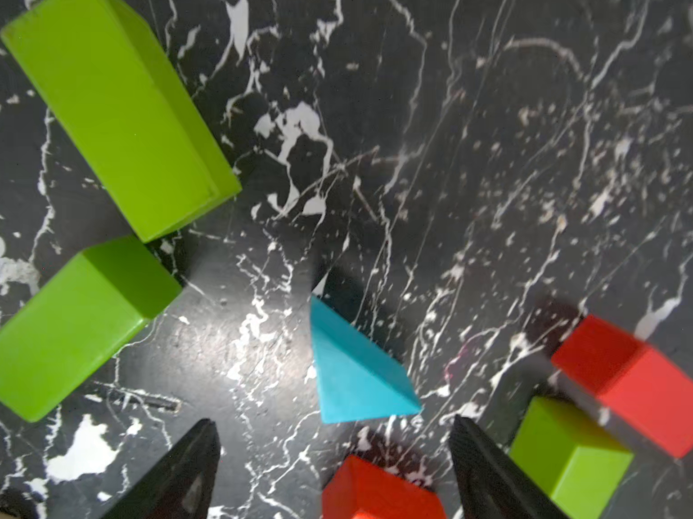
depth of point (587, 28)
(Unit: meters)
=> It's roughly 0.12 m from the lens.
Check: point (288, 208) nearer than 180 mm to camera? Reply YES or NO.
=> YES.
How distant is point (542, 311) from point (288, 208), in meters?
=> About 0.13 m.
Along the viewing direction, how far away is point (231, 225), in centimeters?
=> Its depth is about 12 cm.
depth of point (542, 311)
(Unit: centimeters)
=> Estimated at 15 cm.
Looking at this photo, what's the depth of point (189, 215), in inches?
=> Somewhere near 4 in.
